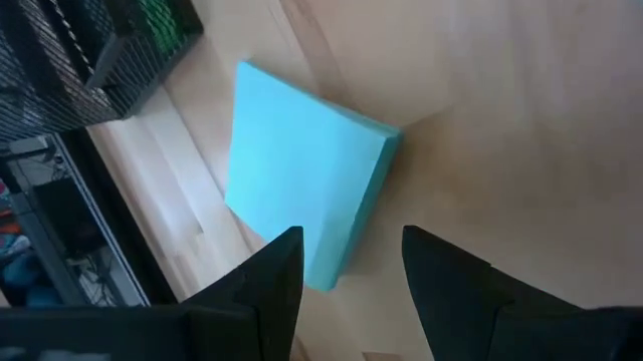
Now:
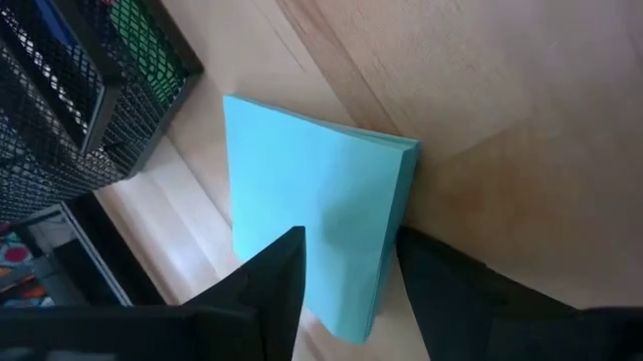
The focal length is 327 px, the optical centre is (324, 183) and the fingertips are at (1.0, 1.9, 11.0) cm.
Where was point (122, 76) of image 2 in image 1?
[130, 25]
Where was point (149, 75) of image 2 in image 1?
[153, 27]
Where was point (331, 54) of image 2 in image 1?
[311, 36]
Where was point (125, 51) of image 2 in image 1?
[134, 3]
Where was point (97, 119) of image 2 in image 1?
[105, 62]
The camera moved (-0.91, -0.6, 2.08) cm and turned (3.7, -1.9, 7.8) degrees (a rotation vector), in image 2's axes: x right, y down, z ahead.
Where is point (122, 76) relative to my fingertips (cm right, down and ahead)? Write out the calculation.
In image 1: (130, 25)
Lens distortion: small
Without the rotation = (130, 25) rotated by (-3.7, 1.9, -7.8) degrees = (132, 78)
Disparity in x = 132 - 122 = 10 px
Pixels from centre = 132 - 324 = -192 px
Depth = (focal length * move right - pixels from centre * move ahead) / disparity = (327 * (-0.91) - (-192) * 2.08) / 10 = (-297.57 - (-399.36)) / 10 = 101.79 / 10 = 10.2 cm
Right of the camera = (x - centre x) * depth / focal length = (122 - 324) * 10.2 / 327 = -6.3 cm
Down from the camera = (y - centre y) * depth / focal length = (76 - 183) * 10.2 / 327 = -3.3 cm
From the fingertips = (right, down, depth) - fingertips = (-6.3, -3.3, 10.2) - (1.0, 1.9, 11.0) = (-7.3, -5.2, -0.8) cm
Would closing now pinch that exact spot? no
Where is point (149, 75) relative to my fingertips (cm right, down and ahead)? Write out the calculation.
In image 1: (153, 27)
Lens distortion: small
Without the rotation = (153, 27) rotated by (-3.7, 1.9, -7.8) degrees = (153, 77)
Disparity in x = 153 - 149 = 4 px, too small to triangulate
Depth ~ 13.2 cm
Right of the camera = (x - centre x) * depth / focal length = (149 - 324) * 13.2 / 327 = -7.1 cm
Down from the camera = (y - centre y) * depth / focal length = (75 - 183) * 13.2 / 327 = -4.4 cm
From the fingertips = (right, down, depth) - fingertips = (-7.1, -4.4, 13.2) - (1.0, 1.9, 11.0) = (-8.1, -6.3, 2.2) cm
Would closing now pinch that exact spot? no
